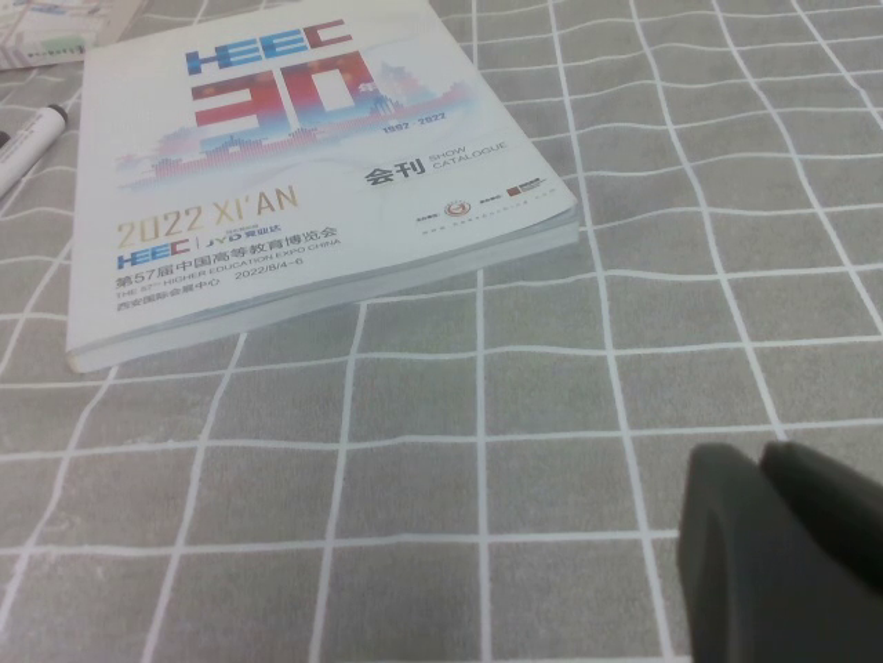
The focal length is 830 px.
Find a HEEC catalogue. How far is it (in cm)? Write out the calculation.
Pixel: (305, 166)
Edges: (74, 215), (503, 103)
Apparent size = √((503 - 74)² + (215 - 103)²) = 443 px
True size ≈ 20.2 cm
Depth = focal length · true size / apparent size = 830 · 20.2 / 443 = 37.8 cm
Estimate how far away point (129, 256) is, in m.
0.344
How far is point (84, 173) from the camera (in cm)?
39.8
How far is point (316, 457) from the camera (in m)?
0.270
